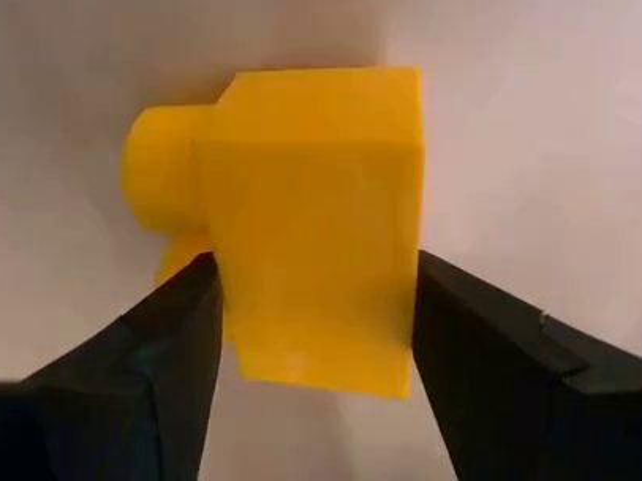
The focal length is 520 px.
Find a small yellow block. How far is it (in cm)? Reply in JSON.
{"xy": [307, 220], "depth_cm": 8.9}
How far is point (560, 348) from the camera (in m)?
0.064
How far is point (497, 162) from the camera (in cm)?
13.4
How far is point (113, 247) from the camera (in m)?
0.140
